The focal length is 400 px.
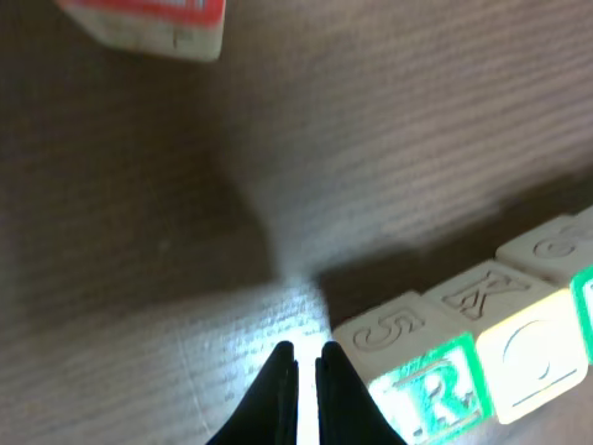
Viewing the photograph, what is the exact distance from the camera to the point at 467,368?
0.099m

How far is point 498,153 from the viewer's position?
12.5 centimetres

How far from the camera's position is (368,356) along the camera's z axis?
102mm

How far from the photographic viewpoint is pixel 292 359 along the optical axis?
87 millimetres

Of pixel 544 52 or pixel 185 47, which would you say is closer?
pixel 185 47

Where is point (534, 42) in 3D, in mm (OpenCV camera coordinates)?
(73, -56, 121)

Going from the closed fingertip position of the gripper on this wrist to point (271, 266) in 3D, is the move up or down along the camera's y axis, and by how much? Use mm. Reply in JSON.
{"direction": "up", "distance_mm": 21}

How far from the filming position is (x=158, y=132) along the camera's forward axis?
0.342ft

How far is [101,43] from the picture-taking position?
3.86 inches

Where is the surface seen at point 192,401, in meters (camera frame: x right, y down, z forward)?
(-0.031, 0.053, 0.118)

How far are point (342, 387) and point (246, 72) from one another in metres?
0.080

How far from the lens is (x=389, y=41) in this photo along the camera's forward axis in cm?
11.2

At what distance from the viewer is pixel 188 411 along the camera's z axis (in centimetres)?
11.9

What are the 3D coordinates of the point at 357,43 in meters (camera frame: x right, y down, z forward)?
(0.017, -0.049, 0.111)

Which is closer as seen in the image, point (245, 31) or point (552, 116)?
point (245, 31)

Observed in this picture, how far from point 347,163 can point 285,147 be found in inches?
0.73

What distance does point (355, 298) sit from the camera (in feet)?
0.406

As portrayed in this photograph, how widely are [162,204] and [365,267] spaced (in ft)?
0.202

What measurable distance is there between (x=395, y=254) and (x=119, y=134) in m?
0.085

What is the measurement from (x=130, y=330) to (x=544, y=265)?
0.118m

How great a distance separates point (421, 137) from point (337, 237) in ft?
0.128

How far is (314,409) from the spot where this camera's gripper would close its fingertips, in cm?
4.1

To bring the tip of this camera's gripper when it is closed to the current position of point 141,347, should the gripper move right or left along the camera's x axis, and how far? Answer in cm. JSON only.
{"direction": "left", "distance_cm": 4.4}

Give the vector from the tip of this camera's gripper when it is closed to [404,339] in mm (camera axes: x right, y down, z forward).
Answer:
(27, -4, 8)

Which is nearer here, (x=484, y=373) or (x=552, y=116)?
(x=484, y=373)
